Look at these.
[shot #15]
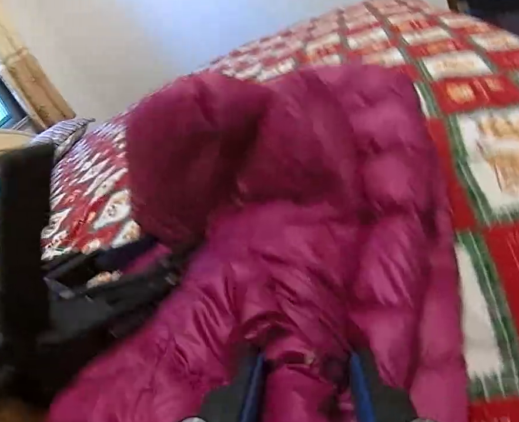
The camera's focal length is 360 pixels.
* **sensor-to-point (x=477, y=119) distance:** 26.2 cm
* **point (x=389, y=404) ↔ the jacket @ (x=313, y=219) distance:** 9.0 cm
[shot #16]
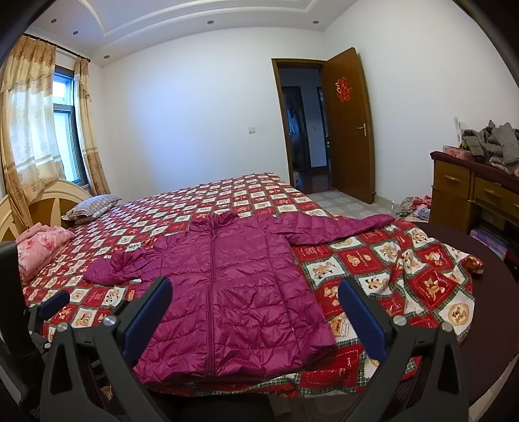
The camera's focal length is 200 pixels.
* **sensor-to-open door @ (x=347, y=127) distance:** 224.4 cm
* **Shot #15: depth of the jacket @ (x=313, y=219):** 15.6 cm
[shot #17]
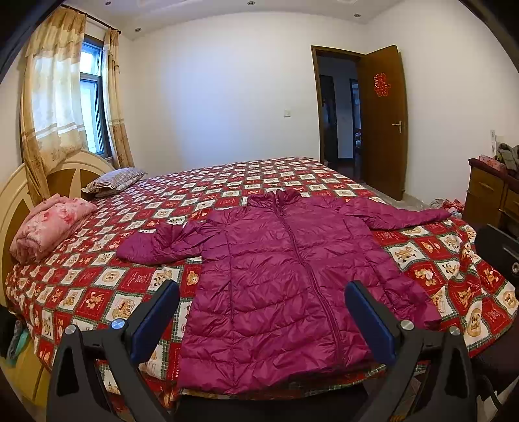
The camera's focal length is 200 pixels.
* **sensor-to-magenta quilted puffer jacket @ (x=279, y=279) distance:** 35.2 cm
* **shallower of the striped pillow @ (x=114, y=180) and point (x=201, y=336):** Point (x=201, y=336)
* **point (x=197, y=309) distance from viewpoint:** 32.1 cm
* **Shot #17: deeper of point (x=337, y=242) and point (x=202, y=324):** Point (x=337, y=242)
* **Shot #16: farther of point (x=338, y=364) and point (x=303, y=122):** Point (x=303, y=122)
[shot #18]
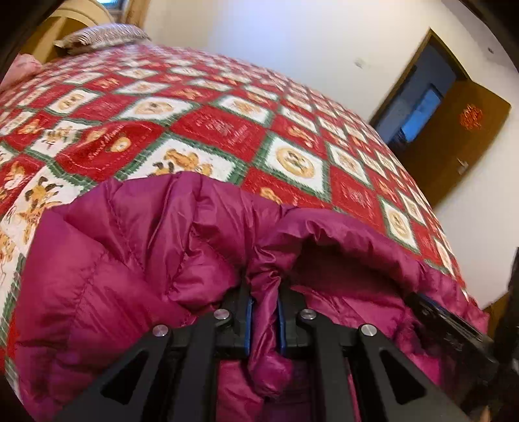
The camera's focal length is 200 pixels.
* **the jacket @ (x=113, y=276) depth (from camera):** 7.0 cm
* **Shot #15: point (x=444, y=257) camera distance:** 14.4 cm
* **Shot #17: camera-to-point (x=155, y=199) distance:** 95.0 cm
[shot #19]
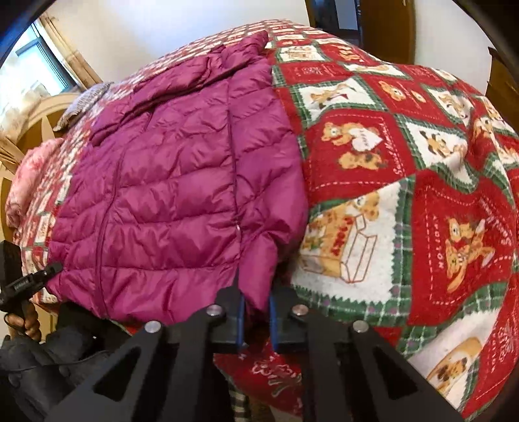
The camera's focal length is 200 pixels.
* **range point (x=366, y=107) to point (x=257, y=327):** 19.8 cm
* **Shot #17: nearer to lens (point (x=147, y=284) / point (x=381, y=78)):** Point (x=147, y=284)
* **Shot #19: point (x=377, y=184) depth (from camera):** 10.5 cm
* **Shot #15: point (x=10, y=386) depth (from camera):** 10.3 cm
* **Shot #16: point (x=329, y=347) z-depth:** 23.6 cm
